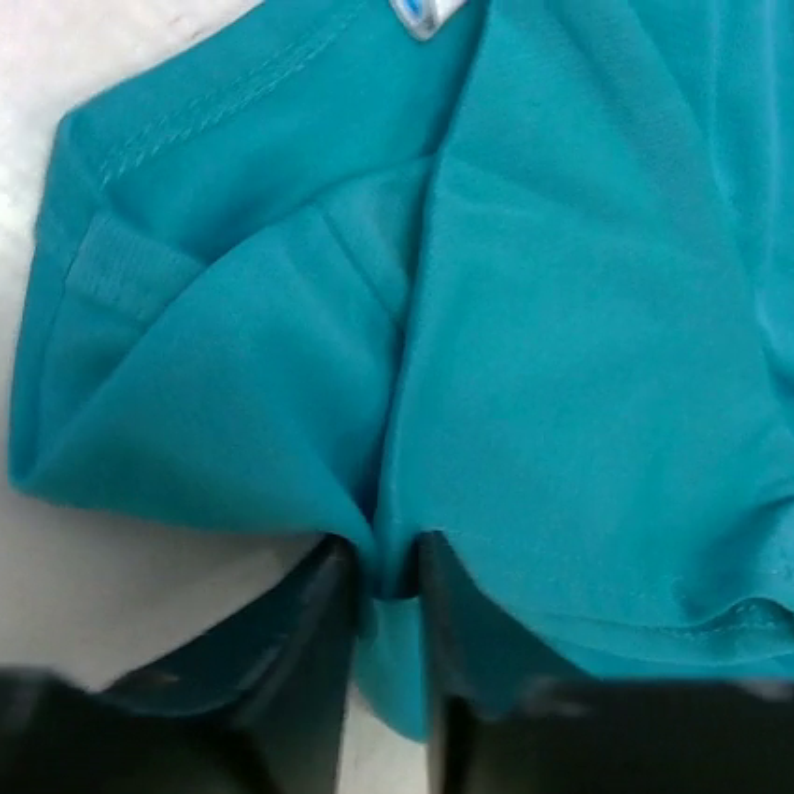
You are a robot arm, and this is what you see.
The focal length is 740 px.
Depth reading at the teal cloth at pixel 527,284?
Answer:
I'd say 17.1 cm.
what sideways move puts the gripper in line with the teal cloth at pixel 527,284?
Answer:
Estimate: 3.0 cm to the right.
